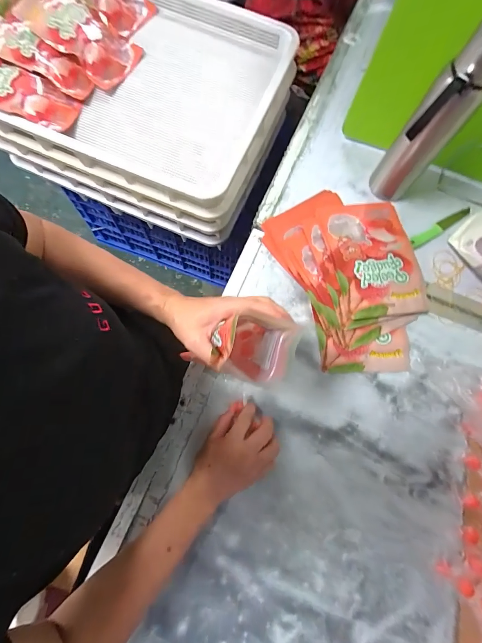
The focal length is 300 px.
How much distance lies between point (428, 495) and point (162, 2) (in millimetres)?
1172

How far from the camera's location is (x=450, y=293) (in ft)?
1.853

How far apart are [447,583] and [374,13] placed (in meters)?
1.168

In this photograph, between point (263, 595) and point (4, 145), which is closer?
point (263, 595)

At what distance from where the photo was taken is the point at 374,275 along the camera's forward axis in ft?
1.741

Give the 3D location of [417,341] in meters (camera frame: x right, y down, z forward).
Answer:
(0.315, 0.036, 0.536)

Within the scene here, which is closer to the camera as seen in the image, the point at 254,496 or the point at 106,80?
the point at 254,496

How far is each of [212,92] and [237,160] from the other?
20.0 cm

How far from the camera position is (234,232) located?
36.43 inches

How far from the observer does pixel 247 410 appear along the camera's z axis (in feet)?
1.509

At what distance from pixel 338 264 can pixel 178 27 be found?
73.0 centimetres

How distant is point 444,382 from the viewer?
51.1 cm

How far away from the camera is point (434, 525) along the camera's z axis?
0.458 meters

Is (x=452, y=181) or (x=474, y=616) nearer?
(x=474, y=616)

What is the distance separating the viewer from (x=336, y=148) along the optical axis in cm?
63.6

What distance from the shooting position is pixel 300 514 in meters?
0.451

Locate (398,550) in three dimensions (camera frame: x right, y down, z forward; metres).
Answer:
(0.237, 0.342, 0.451)

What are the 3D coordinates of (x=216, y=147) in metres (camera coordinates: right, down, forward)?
(-0.052, -0.376, 0.649)

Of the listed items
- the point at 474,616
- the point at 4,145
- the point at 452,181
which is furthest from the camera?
the point at 4,145

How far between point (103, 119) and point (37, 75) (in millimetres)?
142

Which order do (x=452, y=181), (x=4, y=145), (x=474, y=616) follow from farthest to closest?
1. (x=4, y=145)
2. (x=452, y=181)
3. (x=474, y=616)

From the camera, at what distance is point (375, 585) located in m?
0.443

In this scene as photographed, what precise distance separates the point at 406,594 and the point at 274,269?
0.540 metres
